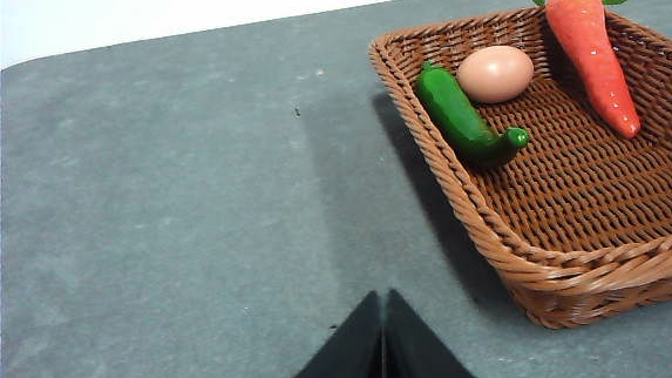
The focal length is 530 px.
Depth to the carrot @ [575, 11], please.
40.7 cm
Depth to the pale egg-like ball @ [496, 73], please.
40.7 cm
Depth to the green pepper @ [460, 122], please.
35.8 cm
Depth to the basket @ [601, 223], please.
30.0 cm
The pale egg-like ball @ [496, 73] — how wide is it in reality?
5.8 cm
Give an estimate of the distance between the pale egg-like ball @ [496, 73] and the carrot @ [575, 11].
7.6 cm
